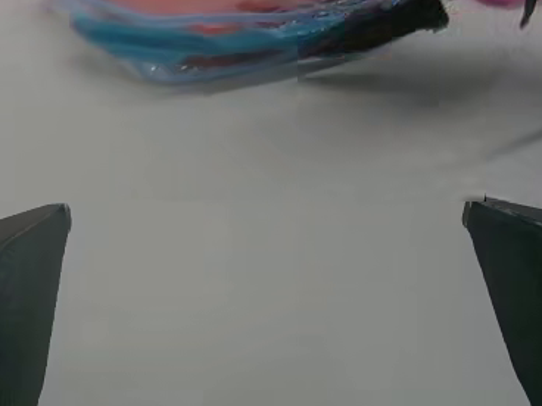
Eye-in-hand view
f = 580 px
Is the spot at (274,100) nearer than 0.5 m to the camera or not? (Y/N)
Y
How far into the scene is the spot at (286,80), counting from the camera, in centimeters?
Looks like 35.8 cm.
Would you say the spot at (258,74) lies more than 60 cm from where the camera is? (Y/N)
N
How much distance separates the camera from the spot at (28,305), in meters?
The spot at (28,305) sits about 0.076 m away.
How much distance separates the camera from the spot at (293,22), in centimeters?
35.6 cm, roughly.
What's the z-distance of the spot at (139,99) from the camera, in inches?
Looks like 12.7 in.
